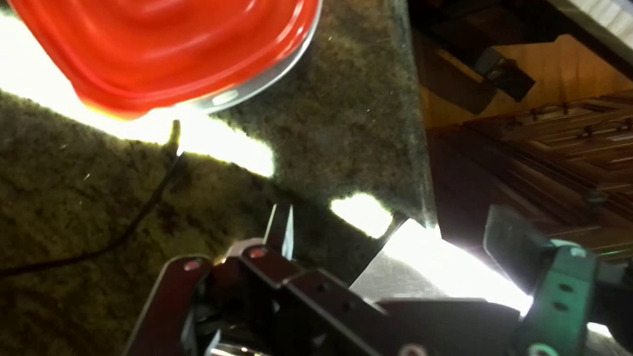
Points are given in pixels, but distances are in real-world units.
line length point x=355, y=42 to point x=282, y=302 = 23 cm.
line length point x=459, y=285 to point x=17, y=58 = 42 cm.
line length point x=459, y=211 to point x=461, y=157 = 30 cm.
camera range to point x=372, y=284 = 33 cm.
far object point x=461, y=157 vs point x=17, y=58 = Point x=461, y=157.
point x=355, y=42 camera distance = 27 cm.
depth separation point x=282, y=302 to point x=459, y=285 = 24 cm.
